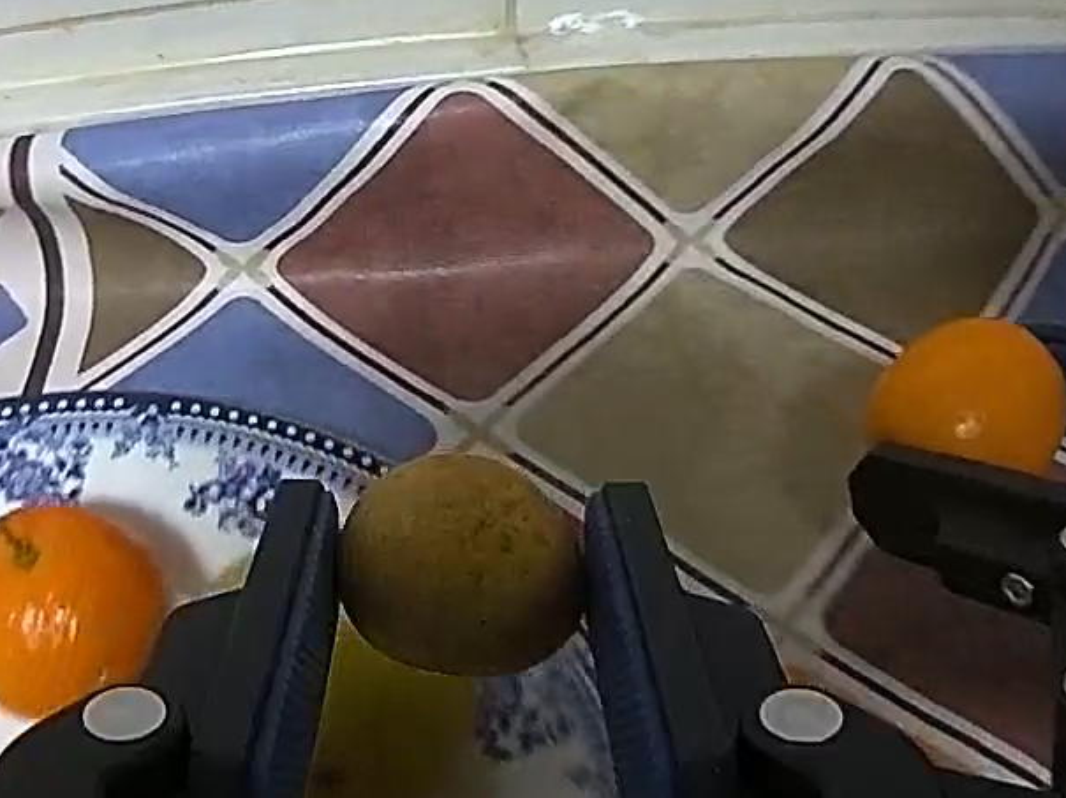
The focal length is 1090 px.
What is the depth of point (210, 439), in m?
0.215
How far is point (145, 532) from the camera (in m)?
0.203
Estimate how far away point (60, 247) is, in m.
0.255
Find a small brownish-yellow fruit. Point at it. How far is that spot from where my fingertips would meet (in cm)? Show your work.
Where the fingertips would meet: at (458, 520), depth ≈ 13.1 cm
Small brownish-yellow fruit: at (457, 571), depth ≈ 10.6 cm
Forward = object depth - fingertip depth = 10.6 - 13.1 = -2.5 cm
Right of the fingertips ≈ 0.0 cm
Down from the fingertips ≈ -0.1 cm
Total distance = √(forward² + right² + down²) = √((-2.5)² + 0.0² + (-0.1)²) = 2.5 cm
